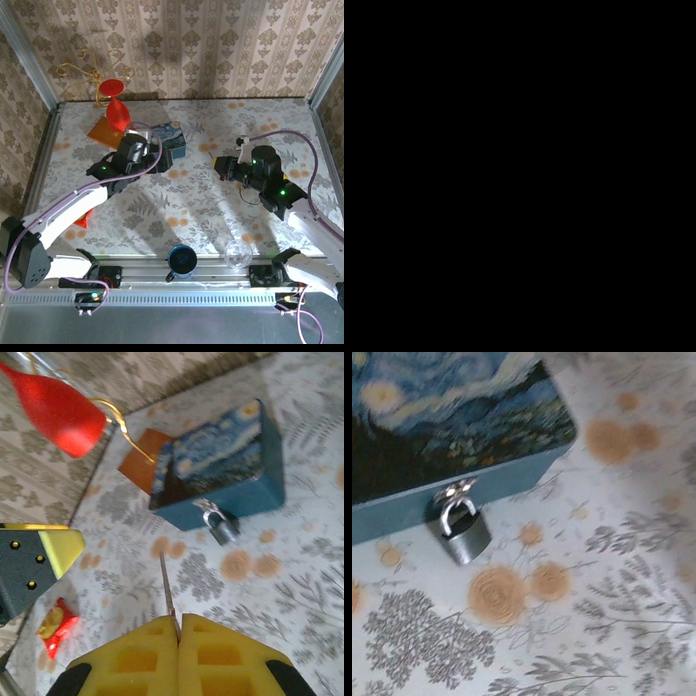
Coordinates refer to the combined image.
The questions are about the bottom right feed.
[request] How far is the blue tin near 405,398 from the end of the gripper fingers? Answer in inches. No need to be exact. Reply in plain English.
[reply] About 7 inches.
[request] The padlock near 461,530 right of the gripper? Yes or no?
[reply] no
[request] Work out how far the padlock near 461,530 is from the camera's viewpoint. Answer in inches. No need to be exact. Reply in plain English.
[reply] I'd estimate 11 inches.
